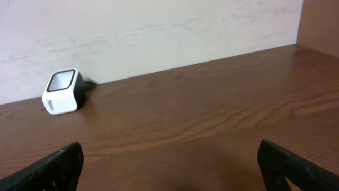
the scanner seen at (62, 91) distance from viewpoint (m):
0.449
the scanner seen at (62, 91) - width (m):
0.124
